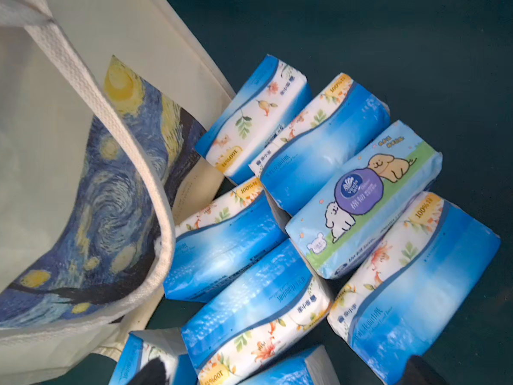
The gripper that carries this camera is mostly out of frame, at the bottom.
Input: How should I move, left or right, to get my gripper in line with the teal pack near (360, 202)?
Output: Right.
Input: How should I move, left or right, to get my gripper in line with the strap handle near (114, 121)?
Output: Left.
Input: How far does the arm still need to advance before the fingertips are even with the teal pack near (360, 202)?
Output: Approximately 6.4 inches.
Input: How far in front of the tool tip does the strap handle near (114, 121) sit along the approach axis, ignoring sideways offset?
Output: Approximately 5.2 inches.
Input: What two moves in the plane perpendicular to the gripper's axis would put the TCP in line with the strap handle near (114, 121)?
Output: 4.2 inches left / 2.2 inches up.
